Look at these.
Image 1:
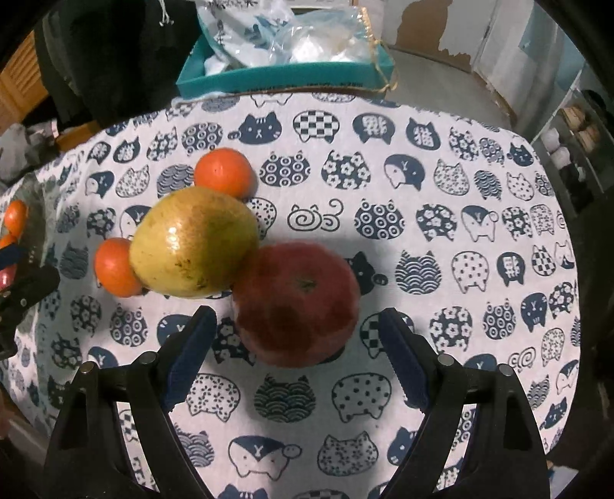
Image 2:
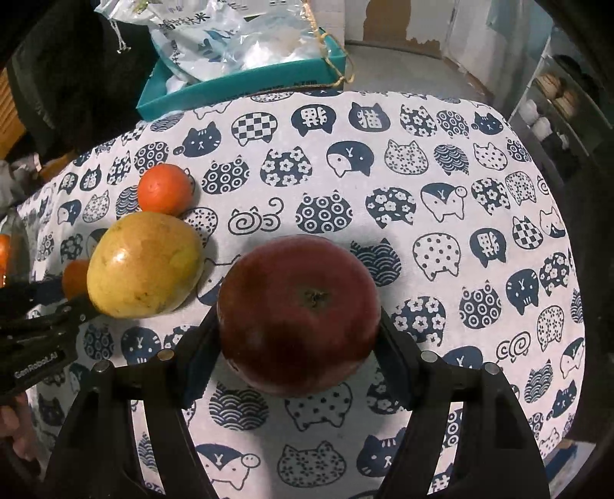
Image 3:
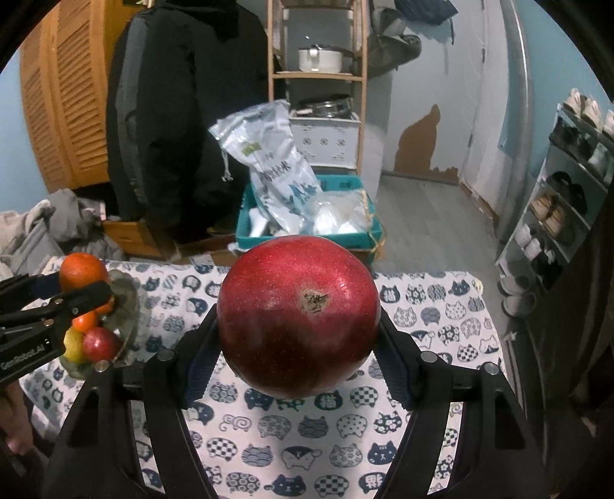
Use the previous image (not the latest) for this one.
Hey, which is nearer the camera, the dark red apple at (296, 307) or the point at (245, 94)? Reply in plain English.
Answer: The dark red apple at (296, 307), it seems.
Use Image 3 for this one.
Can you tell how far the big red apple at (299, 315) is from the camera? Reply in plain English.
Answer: That's 3 inches.
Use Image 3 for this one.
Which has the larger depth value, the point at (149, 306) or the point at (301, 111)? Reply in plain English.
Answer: The point at (301, 111) is the more distant one.
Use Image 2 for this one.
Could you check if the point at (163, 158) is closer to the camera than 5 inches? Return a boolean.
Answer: False
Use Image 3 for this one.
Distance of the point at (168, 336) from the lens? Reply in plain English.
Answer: Somewhere near 13 inches.
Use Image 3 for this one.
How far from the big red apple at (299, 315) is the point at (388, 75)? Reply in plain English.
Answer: About 43 inches apart.
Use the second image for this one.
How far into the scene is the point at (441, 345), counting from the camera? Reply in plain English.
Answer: Around 5 inches.
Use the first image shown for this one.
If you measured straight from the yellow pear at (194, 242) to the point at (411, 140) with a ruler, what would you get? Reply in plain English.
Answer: Roughly 8 inches.
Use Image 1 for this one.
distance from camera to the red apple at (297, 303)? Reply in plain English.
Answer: Depth: 4 inches.
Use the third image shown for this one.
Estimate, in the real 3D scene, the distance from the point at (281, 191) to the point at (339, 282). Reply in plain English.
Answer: Looks like 20 inches.
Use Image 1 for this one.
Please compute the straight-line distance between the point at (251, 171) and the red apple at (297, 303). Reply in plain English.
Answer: Approximately 4 inches.
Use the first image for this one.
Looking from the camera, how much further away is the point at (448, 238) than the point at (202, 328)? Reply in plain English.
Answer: Close to 3 inches.
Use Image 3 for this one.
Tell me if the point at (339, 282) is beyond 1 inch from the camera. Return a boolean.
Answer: True
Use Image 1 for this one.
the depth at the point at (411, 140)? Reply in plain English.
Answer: Around 7 inches.
